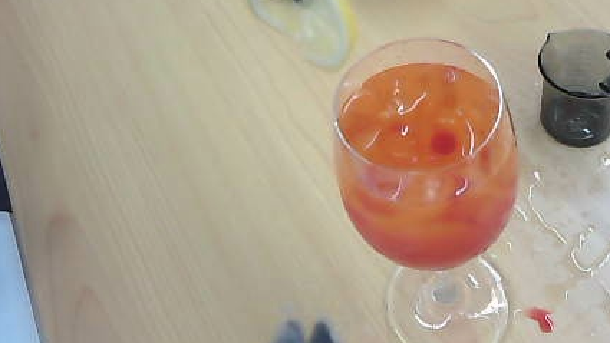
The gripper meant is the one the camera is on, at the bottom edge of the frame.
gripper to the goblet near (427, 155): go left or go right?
Right
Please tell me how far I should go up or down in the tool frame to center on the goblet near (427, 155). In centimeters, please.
7.3 cm down
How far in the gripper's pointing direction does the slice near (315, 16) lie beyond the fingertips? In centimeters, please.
About 13.7 cm
